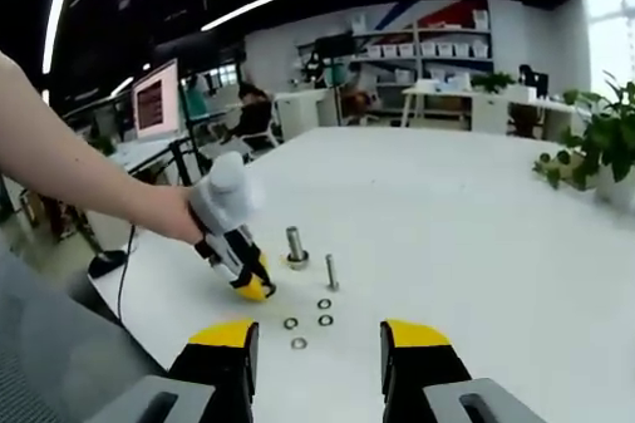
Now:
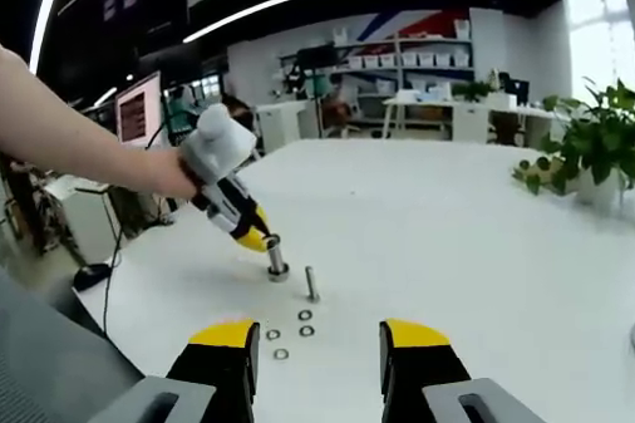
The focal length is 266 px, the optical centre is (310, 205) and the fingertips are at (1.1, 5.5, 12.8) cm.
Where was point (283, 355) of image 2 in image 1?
[300, 344]
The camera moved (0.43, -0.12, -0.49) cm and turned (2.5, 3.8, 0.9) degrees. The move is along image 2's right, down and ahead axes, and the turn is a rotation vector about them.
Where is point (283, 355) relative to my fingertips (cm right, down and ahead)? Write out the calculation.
In image 1: (300, 344)
Lens distortion: too large to triangulate
Depth by eye ≈ 28.4 cm
Right of the camera ≈ -3.4 cm
Down from the camera ≈ 18.2 cm
From the fingertips = (right, down, depth) − fingertips = (-3.4, 18.2, 28.4) − (1.1, 5.5, 12.8) = (-4.5, 12.7, 15.6) cm
Would the fingertips close on that exact spot? no
